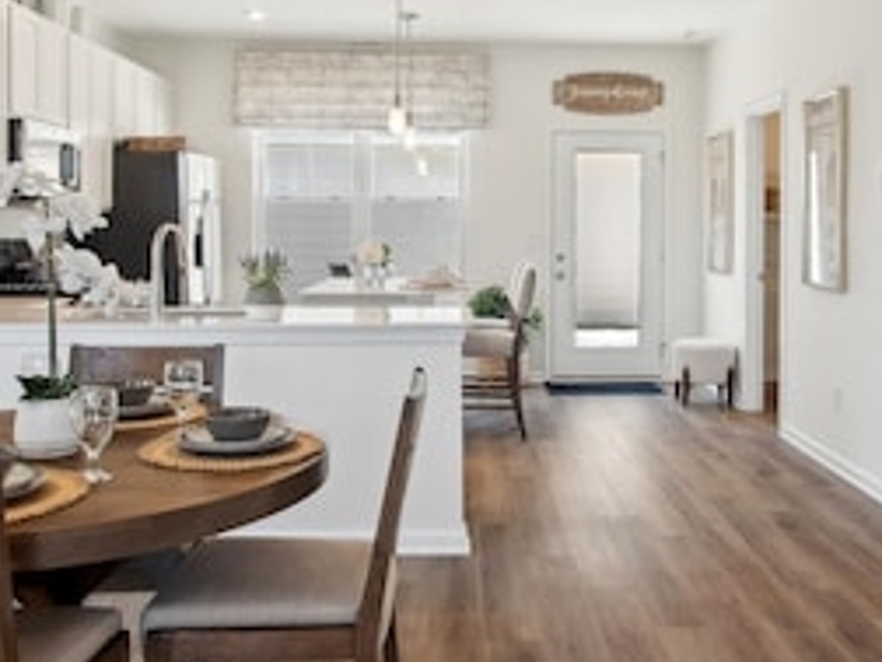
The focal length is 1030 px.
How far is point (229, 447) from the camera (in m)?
2.20
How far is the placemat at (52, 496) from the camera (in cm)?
188.8
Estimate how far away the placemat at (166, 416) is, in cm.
254.7
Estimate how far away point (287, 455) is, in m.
2.17
